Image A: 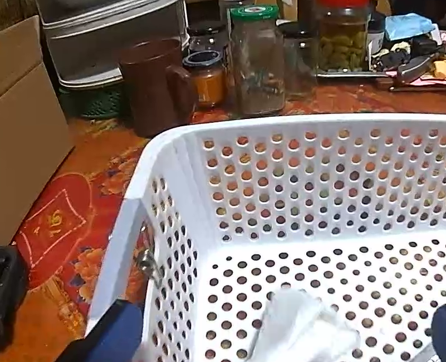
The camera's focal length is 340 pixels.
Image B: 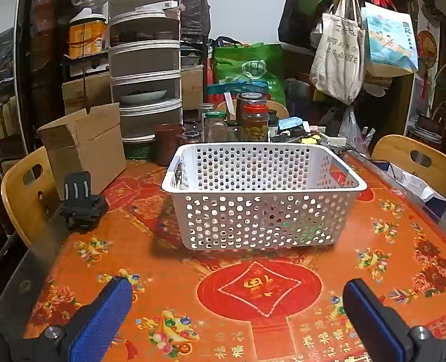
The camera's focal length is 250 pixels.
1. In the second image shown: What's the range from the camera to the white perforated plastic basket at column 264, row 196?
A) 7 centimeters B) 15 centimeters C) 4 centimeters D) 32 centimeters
D)
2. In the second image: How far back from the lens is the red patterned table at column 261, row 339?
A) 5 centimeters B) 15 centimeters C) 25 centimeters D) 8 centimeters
C)
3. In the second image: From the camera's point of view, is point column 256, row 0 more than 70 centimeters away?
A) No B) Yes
B)
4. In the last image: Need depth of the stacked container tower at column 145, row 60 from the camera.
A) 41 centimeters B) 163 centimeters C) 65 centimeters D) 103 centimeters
C)
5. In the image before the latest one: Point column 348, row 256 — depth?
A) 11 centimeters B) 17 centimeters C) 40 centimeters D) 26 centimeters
D)
